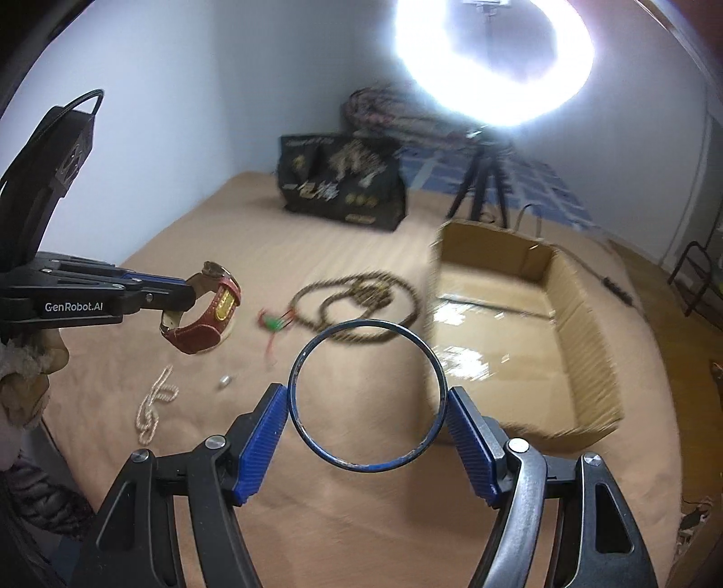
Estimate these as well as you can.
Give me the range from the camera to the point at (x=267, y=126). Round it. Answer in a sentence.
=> The camera is separated from the point at (x=267, y=126) by 66 cm.
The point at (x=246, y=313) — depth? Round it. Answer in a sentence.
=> The distance from the camera to the point at (x=246, y=313) is 30 cm.
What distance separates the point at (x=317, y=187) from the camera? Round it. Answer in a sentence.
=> Measured from the camera, the point at (x=317, y=187) is 44 cm away.
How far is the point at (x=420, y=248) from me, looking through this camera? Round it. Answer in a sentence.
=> From the lens, the point at (x=420, y=248) is about 40 cm away.
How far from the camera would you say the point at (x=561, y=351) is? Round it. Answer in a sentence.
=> In camera coordinates, the point at (x=561, y=351) has a depth of 25 cm.
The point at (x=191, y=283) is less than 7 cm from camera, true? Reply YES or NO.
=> NO
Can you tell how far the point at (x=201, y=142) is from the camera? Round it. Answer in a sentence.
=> The depth of the point at (x=201, y=142) is 48 cm.
